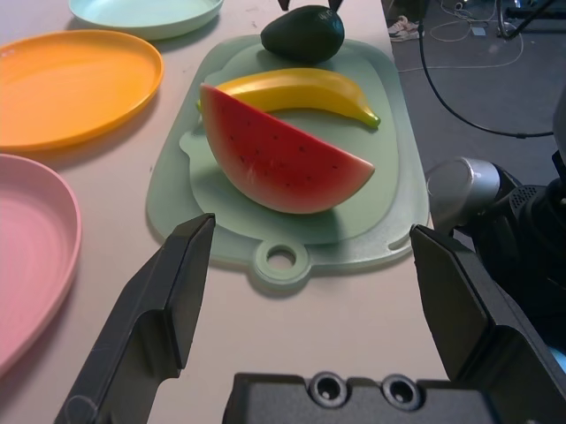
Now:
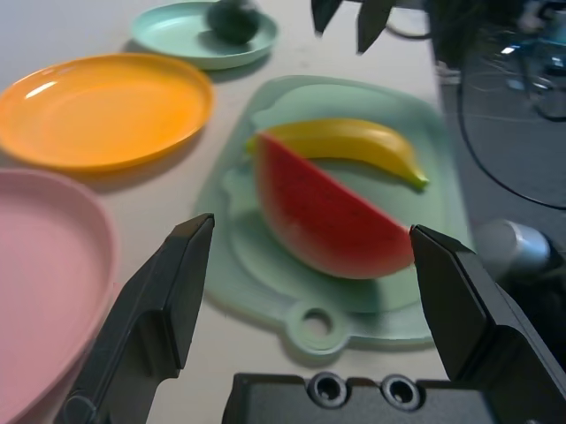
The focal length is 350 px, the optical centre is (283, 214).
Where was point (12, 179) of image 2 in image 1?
out of view
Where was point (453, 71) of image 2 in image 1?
[415, 25]
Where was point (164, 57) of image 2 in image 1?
[108, 30]
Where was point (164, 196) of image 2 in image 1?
[125, 164]
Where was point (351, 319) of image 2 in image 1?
[314, 250]
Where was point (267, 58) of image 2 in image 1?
[216, 22]
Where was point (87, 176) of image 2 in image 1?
[45, 154]
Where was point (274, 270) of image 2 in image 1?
[238, 217]
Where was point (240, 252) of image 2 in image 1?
[204, 205]
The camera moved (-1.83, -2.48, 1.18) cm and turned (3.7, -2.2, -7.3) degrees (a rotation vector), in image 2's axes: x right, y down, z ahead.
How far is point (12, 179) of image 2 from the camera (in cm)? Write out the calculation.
In image 1: out of view, so can't triangulate
Depth ~ 26.4 cm
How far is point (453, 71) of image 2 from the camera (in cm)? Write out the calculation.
In image 1: (415, 25)
Lens distortion: small
Corrected for the turn = (415, 25) rotated by (-3.7, 2.2, 7.3) degrees = (448, 69)
Disparity in x = 448 - 453 = -5 px, too small to triangulate
Depth ~ 232.4 cm
